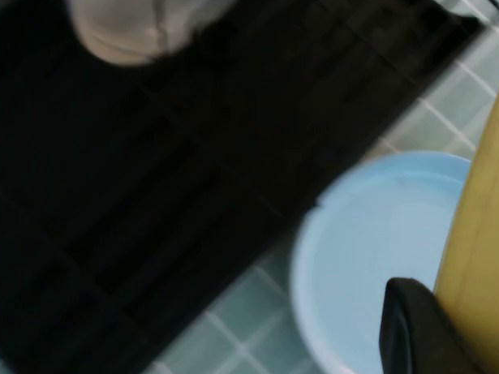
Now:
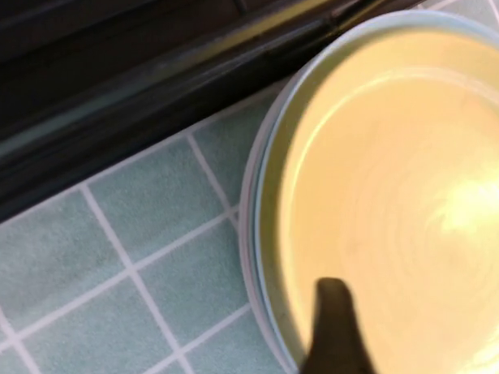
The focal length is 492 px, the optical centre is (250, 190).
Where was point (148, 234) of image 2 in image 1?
[262, 336]
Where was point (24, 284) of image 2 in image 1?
out of view
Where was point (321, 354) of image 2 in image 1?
on the gripper
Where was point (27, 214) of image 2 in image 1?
[196, 344]
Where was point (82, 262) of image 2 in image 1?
[231, 362]
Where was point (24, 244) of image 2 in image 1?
[200, 361]
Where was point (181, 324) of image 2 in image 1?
out of view
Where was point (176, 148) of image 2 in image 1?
[262, 281]
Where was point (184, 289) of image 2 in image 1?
[292, 363]
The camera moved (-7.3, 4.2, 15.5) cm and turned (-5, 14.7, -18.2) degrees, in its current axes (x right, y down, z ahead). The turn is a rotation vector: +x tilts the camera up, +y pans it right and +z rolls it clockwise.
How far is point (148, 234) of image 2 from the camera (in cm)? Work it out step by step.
Same point in image 1: (262, 336)
Lens distortion: small
Corrected for the turn = (262, 336) rotated by (5, -14.7, 18.2) degrees = (96, 272)
Disparity in x = 96 - 148 = -52 px
Pixels from centre = 96 - 250 = -154 px
Depth = (focal length * move right - pixels from centre * move ahead) / disparity = (492 * (-7.3) - (-154) * 15.5) / (-52) = (-3591.6 - (-2387)) / (-52) = -1204.6 / (-52) = 23.2 cm
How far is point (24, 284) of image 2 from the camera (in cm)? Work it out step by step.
Same point in image 1: out of view, so can't triangulate
Estimated depth: about 20.5 cm
